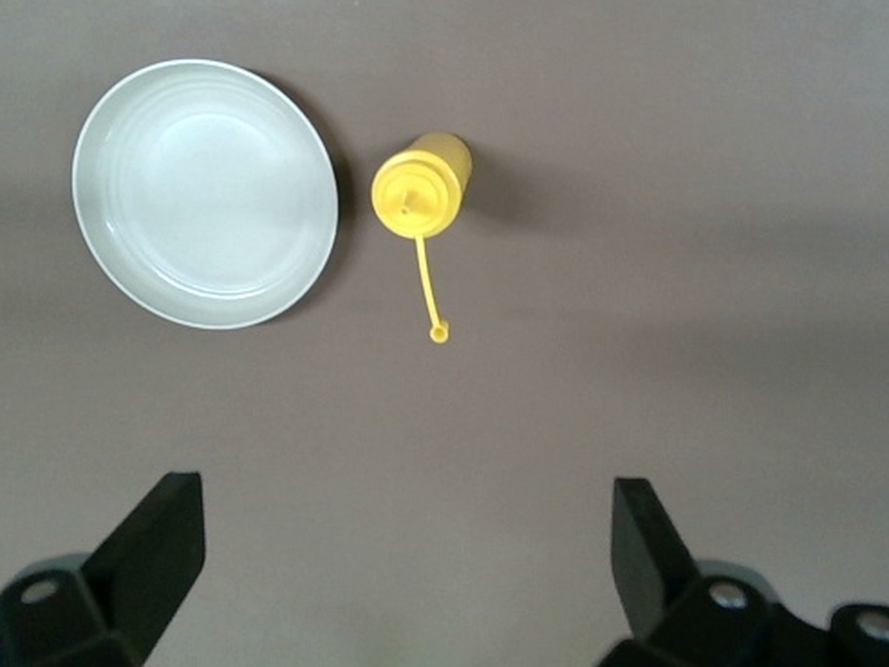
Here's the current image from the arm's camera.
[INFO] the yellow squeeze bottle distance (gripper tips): 22 centimetres
